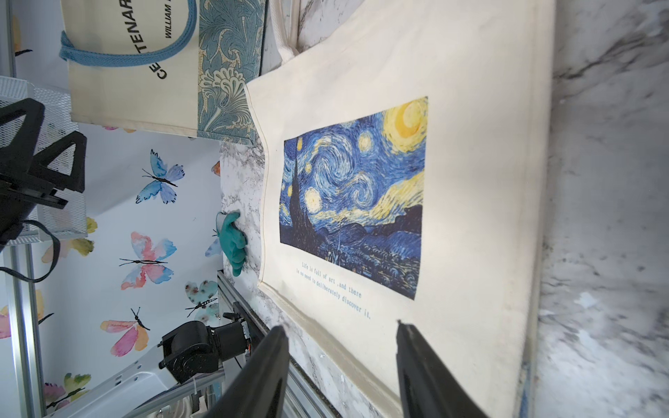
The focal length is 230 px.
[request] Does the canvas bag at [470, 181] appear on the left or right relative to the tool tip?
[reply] right
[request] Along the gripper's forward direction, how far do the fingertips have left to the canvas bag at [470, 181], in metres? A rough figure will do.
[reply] 0.08 m
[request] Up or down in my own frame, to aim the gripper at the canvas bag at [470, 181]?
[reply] up
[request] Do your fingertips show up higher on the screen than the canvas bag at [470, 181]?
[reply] no
